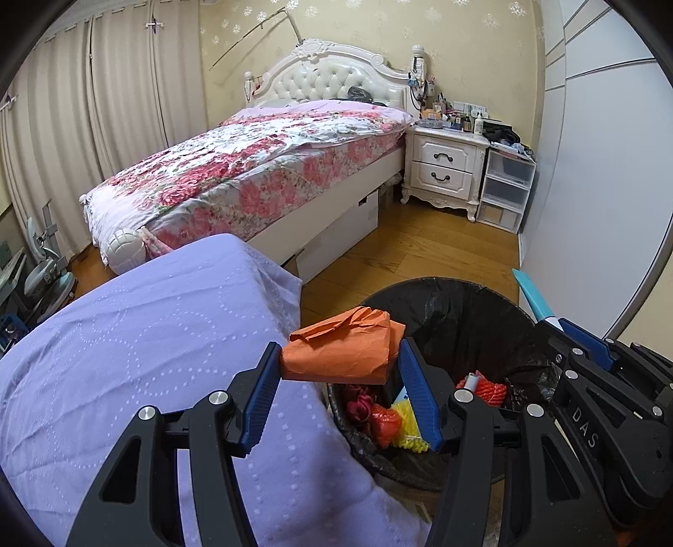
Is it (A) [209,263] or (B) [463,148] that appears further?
(B) [463,148]

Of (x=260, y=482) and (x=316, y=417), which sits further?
(x=316, y=417)

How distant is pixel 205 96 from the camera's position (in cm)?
219.8

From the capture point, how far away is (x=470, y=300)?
333 mm

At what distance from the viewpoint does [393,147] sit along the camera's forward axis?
138.2 centimetres

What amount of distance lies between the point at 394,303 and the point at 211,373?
0.779 ft

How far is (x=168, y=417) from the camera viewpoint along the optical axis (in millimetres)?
66

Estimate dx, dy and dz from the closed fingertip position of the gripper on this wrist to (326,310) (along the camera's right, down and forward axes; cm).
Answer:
(-5.7, 8.1, 94.6)

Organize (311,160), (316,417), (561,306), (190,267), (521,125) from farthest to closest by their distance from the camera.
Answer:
(521,125)
(311,160)
(561,306)
(190,267)
(316,417)

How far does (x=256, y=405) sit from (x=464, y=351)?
34.3 centimetres

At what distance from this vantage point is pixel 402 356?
0.112 m

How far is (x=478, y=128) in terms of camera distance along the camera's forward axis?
1315mm

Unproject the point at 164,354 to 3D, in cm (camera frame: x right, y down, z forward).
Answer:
(-15.3, 6.2, 18.2)

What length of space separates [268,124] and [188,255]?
149.9 cm

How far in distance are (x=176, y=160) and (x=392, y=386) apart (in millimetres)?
1161

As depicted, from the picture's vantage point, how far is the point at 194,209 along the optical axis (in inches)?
21.02

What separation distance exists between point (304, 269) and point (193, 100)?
109.05 inches

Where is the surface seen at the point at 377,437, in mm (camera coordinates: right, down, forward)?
(42, 173, 250)

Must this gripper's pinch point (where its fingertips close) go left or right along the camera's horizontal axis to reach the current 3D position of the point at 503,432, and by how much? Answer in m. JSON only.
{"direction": "right", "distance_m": 0.052}

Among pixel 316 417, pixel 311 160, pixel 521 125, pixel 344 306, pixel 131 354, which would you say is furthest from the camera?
pixel 521 125

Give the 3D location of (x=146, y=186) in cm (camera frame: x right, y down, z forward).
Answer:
(-59.6, -29.6, 58.7)

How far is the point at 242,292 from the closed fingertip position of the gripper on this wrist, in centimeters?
14.1

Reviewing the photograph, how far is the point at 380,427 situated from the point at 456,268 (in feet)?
3.753

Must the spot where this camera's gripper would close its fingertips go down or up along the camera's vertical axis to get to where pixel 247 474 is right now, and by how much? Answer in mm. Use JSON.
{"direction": "down", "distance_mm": 80}

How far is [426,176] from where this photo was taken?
60.47 inches

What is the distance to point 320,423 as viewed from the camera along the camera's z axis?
0.144m

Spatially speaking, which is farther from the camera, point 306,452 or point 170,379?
point 170,379
